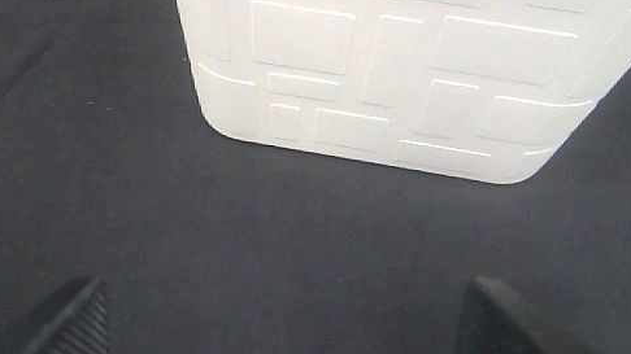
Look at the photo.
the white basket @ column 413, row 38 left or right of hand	right
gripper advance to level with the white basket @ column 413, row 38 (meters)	0.184
